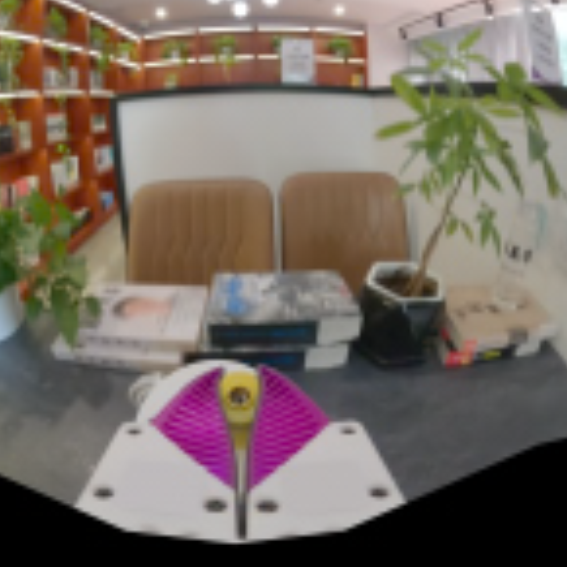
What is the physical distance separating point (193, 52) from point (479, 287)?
4.66 metres

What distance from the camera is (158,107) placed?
4.173 feet

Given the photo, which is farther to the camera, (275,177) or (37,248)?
(275,177)

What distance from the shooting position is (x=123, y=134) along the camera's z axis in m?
1.32

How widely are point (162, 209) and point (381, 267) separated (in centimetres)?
66.8

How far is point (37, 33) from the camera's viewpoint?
1496mm

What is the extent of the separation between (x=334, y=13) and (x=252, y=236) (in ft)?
13.70

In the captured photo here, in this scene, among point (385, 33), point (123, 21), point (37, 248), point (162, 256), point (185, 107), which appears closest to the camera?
point (37, 248)

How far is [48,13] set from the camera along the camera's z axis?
1.62 m

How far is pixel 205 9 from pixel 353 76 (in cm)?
216.3

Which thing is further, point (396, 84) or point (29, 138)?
point (29, 138)

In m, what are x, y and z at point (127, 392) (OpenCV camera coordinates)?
(-0.207, 0.158, 0.419)

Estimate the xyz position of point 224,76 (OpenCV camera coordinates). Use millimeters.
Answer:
(-703, -2679, 3819)

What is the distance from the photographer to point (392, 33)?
3679 millimetres

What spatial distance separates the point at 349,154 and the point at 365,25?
149.35 inches

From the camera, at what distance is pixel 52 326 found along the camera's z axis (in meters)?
0.52

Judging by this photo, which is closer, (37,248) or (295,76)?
(37,248)

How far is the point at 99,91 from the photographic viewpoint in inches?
111.04

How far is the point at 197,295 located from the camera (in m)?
0.57

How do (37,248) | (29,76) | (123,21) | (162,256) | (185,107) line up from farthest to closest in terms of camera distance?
1. (123,21)
2. (29,76)
3. (185,107)
4. (162,256)
5. (37,248)

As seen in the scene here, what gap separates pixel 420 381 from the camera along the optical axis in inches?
18.04

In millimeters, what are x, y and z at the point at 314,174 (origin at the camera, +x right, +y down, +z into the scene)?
(102, -331, 1011)

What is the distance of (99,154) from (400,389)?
11.957 ft
